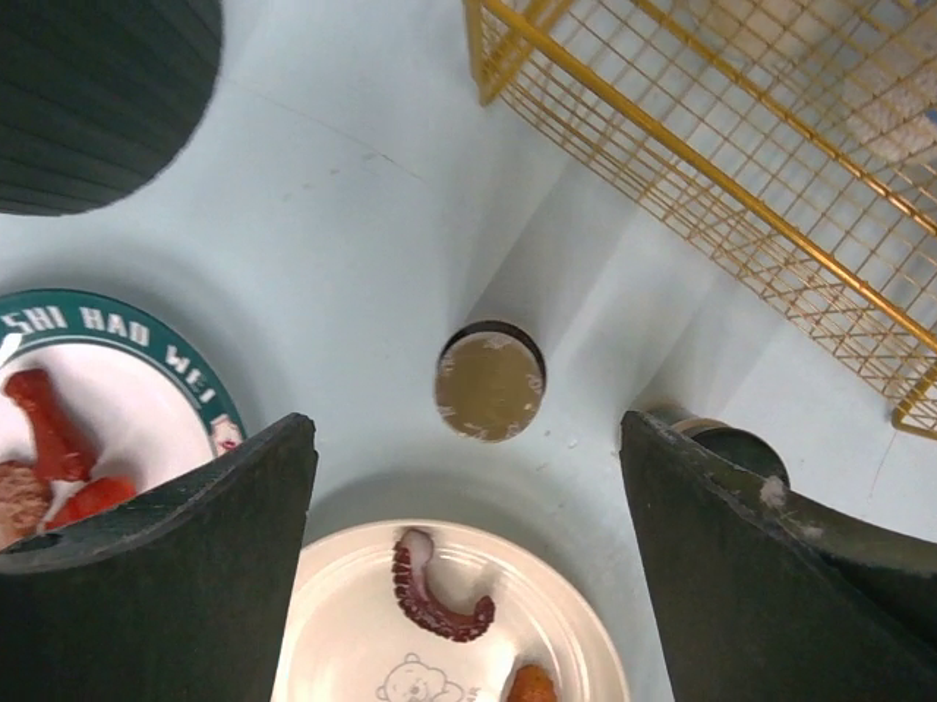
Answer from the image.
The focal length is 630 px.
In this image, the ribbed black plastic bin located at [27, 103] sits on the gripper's left.
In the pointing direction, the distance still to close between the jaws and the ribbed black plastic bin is 121 millimetres.
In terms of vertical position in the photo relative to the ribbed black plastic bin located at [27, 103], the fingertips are further down.
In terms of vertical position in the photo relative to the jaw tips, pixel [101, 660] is further down.
